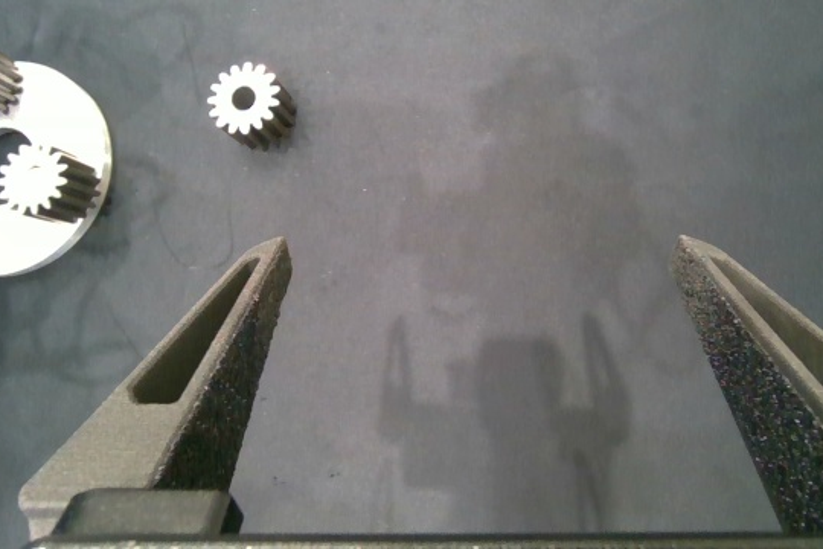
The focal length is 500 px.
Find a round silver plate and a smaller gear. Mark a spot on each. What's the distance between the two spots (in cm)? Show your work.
Round silver plate: pixel (17, 243), depth: about 30.0 cm
Smaller gear: pixel (48, 182), depth: about 27.8 cm
Gap in the image plane: about 4.9 cm
Depth gap = 30.0 - 27.8 = 2.2 cm
Straight-line distance = sqrt(gap in the image plane^2 + depth gap^2) = sqrt(4.9^2 + 2.2^2) = 5.4 cm
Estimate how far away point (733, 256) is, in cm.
26.3
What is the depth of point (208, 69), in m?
0.310
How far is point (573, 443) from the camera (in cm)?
26.1
